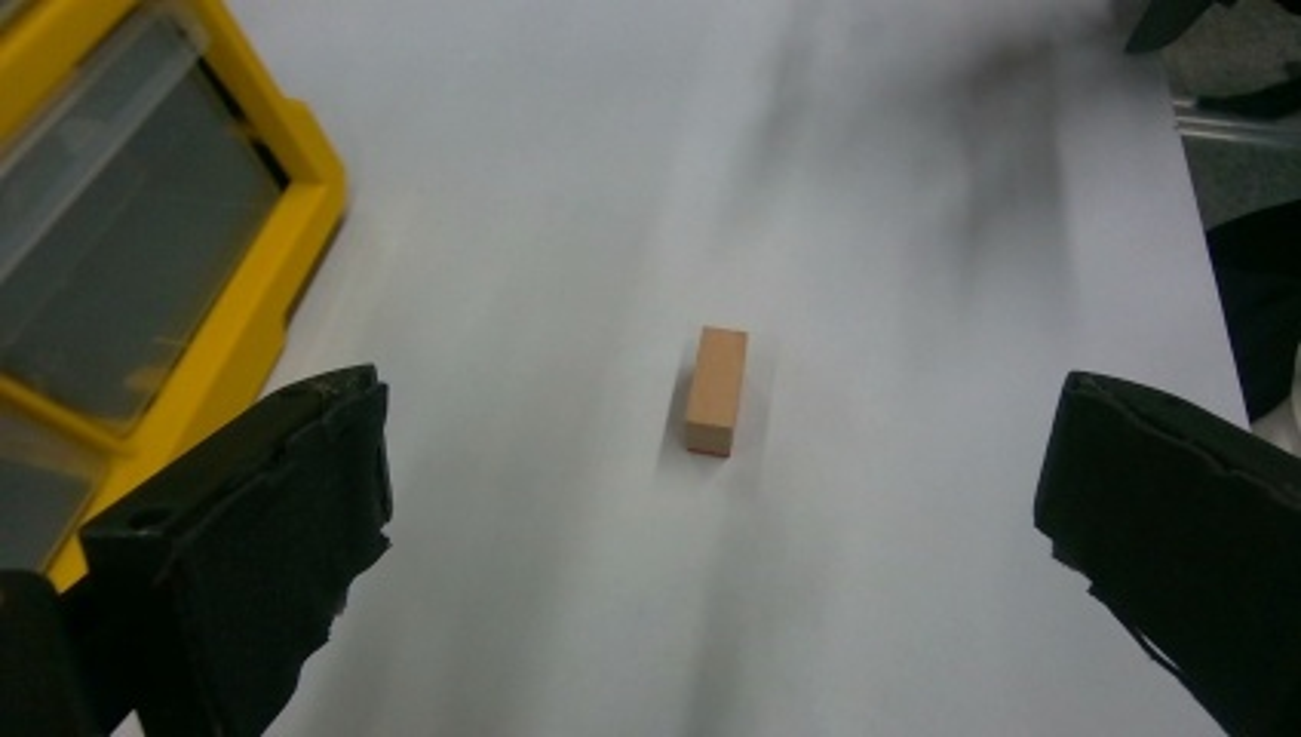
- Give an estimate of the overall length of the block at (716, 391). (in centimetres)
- 4 cm.
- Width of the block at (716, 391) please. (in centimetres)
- 2 cm wide.
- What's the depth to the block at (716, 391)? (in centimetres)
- Looks like 21 cm.
